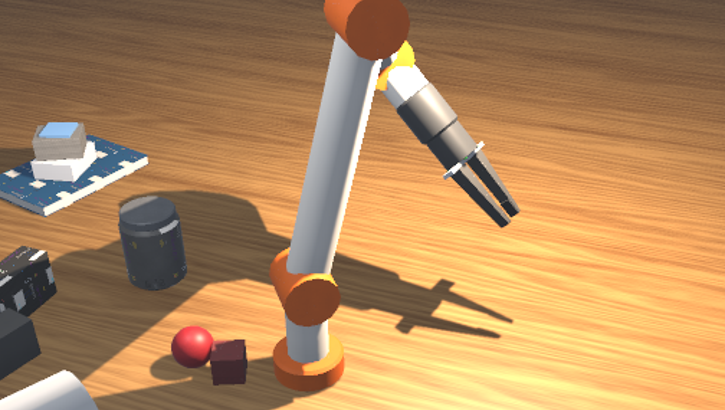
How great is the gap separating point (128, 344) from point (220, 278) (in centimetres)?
19.0

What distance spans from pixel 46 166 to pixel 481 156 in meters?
0.831

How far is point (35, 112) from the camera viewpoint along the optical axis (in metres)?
1.894

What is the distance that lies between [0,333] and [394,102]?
59.2 centimetres

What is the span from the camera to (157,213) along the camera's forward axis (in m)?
1.292

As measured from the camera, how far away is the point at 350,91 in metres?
0.959

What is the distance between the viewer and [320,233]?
40.74 inches

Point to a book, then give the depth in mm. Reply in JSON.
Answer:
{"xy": [65, 193], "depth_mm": 1555}

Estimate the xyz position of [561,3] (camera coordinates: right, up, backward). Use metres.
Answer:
(0.579, 0.584, -2.538)

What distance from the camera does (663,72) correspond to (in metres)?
2.077

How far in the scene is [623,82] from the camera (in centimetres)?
202.4

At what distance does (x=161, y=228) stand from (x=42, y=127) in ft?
1.546

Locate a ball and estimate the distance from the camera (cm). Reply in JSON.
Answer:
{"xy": [192, 347], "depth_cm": 114.1}

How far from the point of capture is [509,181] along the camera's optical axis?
1.614 metres

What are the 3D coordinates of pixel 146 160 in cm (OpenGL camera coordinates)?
(-40.8, 8.3, -168.1)

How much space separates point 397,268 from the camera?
1.373m
